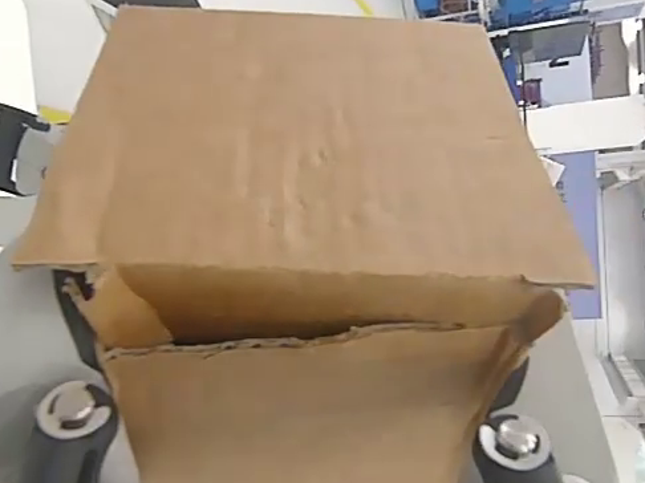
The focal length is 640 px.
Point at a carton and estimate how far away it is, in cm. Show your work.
Location: (292, 186)
Edges: (11, 255), (589, 267)
Span in pixels = √((589 - 11)² + (267 - 255)²) = 578 px
True span ≈ 8.7 cm
Distance = focal length · true span / span in pixels = 640 · 8.7 / 578 = 9.6 cm
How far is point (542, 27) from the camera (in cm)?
685.2
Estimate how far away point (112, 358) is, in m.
0.102
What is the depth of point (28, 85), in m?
0.747
